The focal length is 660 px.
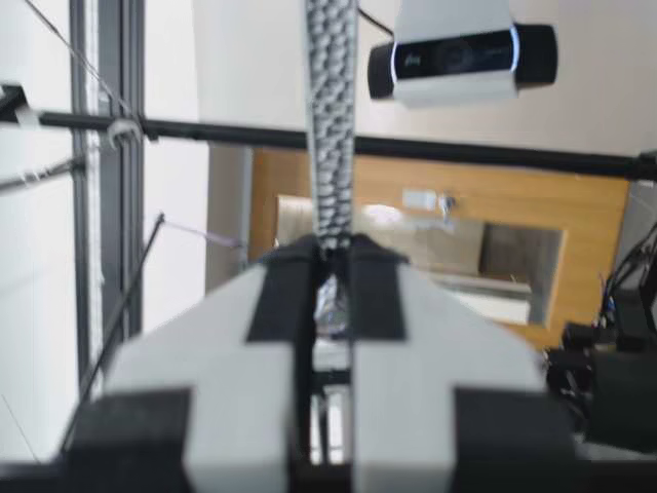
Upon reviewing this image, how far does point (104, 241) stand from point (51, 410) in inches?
47.07

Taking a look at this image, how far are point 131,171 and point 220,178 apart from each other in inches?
19.82

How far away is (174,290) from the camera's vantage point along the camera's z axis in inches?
151.09

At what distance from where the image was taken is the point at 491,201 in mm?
4066

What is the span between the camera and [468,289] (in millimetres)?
4569

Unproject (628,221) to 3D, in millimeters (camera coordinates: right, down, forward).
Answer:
(1811, -204, 3902)

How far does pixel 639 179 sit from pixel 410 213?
360.6 cm

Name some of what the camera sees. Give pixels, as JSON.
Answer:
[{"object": "fork", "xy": [331, 123]}]

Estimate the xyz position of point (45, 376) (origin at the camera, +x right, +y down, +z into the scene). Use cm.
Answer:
(-171.2, 74.1, 400.0)

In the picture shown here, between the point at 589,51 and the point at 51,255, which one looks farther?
the point at 51,255

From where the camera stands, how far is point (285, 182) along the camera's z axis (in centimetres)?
429.9

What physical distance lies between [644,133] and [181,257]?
325.4 cm

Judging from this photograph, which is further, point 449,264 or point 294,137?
point 449,264

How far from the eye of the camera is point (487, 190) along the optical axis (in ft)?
13.256

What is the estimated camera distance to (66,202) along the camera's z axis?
11.315 ft

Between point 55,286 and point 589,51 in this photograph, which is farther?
point 55,286

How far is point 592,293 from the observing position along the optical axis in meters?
4.162

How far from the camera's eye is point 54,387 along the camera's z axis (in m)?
4.019
